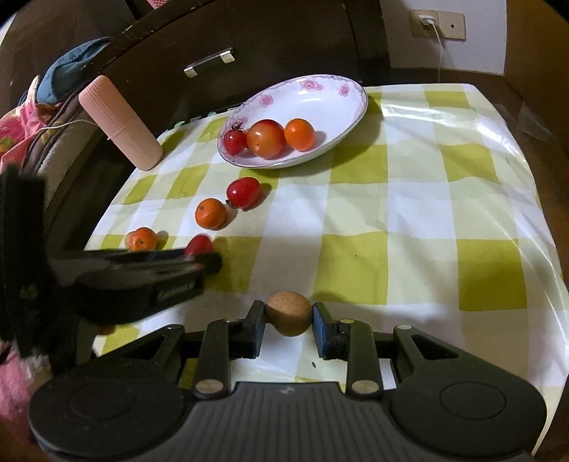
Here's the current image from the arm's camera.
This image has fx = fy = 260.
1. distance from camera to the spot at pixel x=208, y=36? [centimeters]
30.6 cm.
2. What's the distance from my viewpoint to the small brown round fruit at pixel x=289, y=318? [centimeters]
13.7 cm.
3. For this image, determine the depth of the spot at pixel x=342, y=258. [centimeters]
20.6 cm.
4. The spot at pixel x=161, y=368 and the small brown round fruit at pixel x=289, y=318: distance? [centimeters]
8.4 cm.
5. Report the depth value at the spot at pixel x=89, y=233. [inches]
16.1 in.
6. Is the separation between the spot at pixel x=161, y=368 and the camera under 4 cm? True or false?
False.
